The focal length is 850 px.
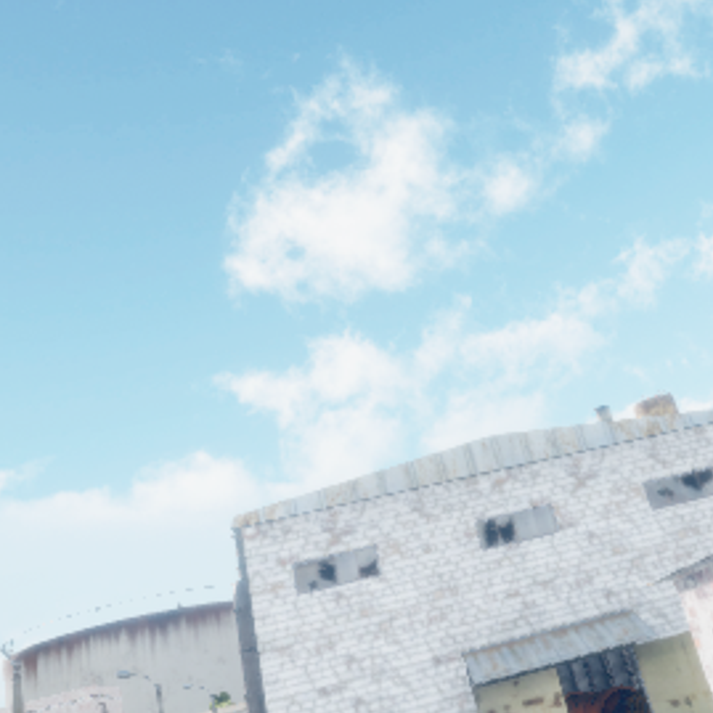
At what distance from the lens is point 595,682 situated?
175 ft

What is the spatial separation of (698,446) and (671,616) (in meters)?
6.27

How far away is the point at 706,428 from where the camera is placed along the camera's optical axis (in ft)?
103

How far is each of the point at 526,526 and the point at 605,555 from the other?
14082 mm

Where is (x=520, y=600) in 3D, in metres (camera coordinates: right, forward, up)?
(5.79, 29.10, -8.28)

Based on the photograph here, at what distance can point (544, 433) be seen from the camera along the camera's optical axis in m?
31.0

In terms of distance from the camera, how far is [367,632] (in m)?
28.8

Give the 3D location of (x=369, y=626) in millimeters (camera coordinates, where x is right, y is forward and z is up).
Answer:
(662, 28901, -8899)

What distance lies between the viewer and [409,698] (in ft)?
92.1

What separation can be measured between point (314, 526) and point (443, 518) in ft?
14.8

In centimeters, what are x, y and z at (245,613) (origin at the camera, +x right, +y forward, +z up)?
(-411, 3510, -1011)

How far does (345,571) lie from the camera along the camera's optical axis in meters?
42.9

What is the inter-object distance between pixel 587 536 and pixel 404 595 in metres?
6.76

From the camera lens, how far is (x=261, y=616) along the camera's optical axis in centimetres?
2909

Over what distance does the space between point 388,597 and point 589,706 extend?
61.4 feet

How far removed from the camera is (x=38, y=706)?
8046cm

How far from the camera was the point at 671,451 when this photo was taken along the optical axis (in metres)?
31.0

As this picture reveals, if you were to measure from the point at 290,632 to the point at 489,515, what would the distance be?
772 centimetres
